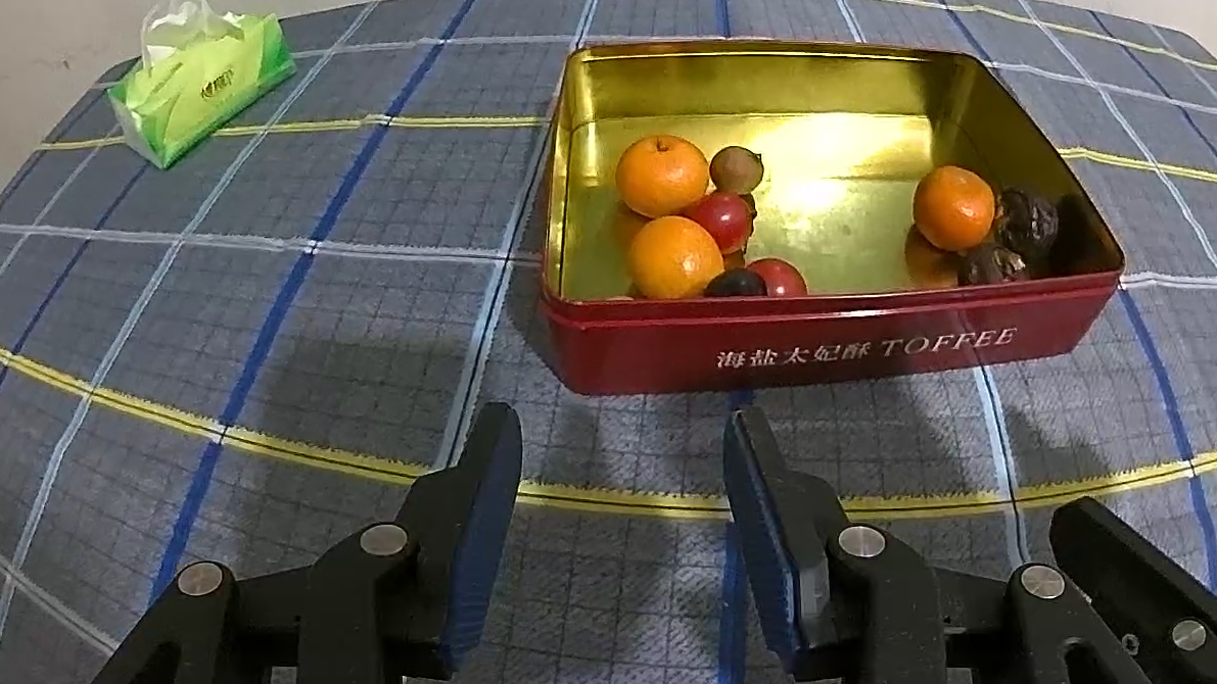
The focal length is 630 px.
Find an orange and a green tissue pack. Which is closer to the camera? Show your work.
Orange: pixel (663, 172), depth ≈ 27.7 cm
Green tissue pack: pixel (203, 65), depth ≈ 36.1 cm
Compare the depths: 27.7 < 36.1
Closer: orange
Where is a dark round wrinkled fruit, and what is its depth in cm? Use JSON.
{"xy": [986, 263], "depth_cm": 24.0}
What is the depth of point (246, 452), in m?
0.21
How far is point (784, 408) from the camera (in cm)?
22.3
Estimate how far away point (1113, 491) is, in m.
0.18
